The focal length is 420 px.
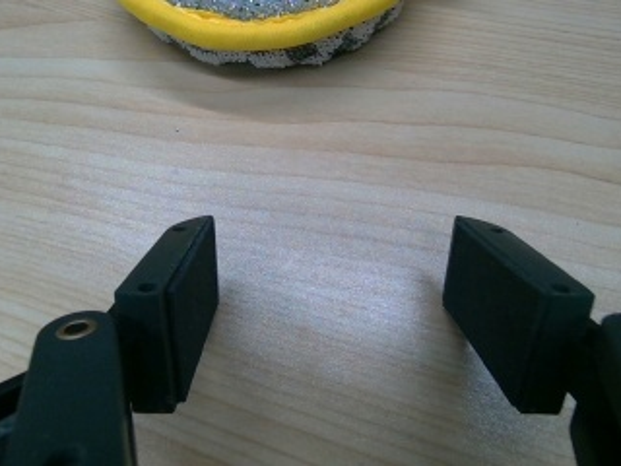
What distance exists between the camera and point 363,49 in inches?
6.06

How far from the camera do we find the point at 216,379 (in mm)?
99

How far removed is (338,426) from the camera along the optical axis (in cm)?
9.5

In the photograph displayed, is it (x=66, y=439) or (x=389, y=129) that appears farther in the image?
(x=389, y=129)

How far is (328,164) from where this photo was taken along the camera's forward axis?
12.9 centimetres

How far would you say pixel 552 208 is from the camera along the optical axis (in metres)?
0.124

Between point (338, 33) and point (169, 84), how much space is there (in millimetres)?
60

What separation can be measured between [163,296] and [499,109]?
126 millimetres

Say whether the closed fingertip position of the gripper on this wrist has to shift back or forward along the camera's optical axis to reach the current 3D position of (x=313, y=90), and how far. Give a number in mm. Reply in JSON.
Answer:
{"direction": "forward", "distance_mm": 31}

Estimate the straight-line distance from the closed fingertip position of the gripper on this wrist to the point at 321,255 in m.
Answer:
0.004

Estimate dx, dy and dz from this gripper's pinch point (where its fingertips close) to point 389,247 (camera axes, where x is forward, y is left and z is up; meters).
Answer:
(0.004, -0.016, 0.002)

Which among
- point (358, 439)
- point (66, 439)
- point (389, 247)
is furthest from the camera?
point (389, 247)

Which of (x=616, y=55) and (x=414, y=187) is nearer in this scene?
(x=414, y=187)

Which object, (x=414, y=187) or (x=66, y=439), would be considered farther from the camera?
(x=414, y=187)

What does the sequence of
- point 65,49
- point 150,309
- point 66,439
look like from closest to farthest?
point 66,439 → point 150,309 → point 65,49

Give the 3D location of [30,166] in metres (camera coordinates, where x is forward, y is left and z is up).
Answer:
(0.127, 0.087, 0.021)

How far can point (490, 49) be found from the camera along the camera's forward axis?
0.510 feet

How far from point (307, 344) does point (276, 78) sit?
9.2cm

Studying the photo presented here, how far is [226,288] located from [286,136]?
53 millimetres

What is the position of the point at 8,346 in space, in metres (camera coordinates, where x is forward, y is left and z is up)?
(0.102, 0.075, -0.028)

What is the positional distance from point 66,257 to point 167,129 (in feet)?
0.164

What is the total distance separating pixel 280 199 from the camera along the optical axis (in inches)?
4.85

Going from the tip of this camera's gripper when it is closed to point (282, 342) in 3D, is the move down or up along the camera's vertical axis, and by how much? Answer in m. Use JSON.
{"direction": "down", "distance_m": 0.021}

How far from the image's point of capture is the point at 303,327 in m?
0.106

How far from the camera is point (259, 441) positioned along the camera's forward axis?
0.093 m

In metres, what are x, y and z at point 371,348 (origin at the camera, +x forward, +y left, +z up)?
(0.104, -0.015, -0.028)

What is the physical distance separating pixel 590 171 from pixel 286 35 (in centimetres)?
10.1
